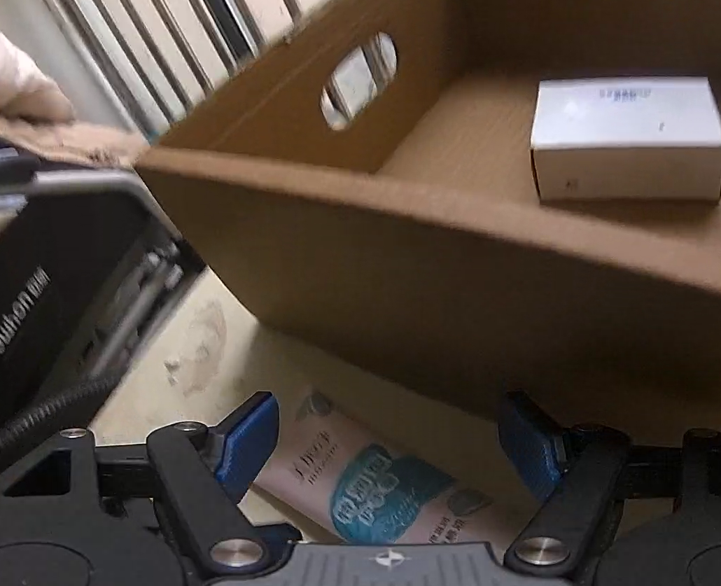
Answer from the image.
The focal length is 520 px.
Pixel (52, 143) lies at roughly 53 centimeters from the camera.
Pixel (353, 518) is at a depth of 17 centimeters.
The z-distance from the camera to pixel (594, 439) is 9 centimeters.
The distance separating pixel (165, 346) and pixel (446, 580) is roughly 28 centimeters.
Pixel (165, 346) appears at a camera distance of 30 centimeters.
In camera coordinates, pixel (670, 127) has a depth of 20 centimeters.
